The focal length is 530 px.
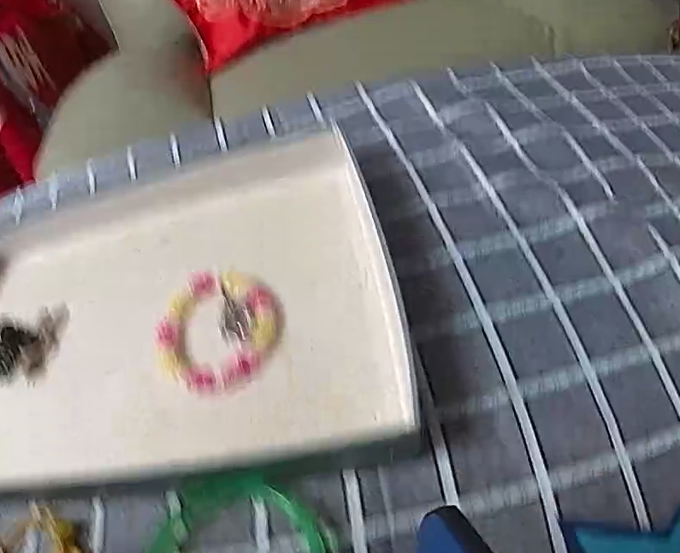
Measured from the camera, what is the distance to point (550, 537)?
17.6 cm

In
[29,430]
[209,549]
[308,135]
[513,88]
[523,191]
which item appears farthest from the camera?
[513,88]

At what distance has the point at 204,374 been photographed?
243mm

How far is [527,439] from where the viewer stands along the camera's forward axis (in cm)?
20.5

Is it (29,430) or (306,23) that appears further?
(306,23)

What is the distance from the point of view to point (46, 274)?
0.330 meters

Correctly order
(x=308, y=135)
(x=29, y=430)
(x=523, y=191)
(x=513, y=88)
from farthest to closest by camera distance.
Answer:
(x=513, y=88) > (x=308, y=135) > (x=523, y=191) > (x=29, y=430)

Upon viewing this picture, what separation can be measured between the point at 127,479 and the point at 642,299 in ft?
0.855

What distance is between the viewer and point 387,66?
2.101 ft

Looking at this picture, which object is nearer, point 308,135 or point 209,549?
point 209,549

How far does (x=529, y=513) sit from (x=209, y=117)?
588 mm

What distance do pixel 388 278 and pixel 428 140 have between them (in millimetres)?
156

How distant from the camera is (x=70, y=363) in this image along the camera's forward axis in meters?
0.268

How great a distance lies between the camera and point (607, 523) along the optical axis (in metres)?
0.175

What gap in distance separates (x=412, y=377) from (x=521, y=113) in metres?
0.253

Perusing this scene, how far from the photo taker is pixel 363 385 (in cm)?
23.4

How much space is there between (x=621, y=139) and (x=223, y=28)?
2.141ft

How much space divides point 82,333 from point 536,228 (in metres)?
0.269

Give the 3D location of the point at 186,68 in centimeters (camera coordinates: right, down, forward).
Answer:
(-22.9, -34.9, 79.3)

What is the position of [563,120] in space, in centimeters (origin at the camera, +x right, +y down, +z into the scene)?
(16.8, -11.6, 35.0)

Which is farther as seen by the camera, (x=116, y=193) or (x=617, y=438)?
(x=116, y=193)

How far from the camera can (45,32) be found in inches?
41.36

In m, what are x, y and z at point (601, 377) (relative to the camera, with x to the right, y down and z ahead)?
(0.123, 0.039, 0.218)
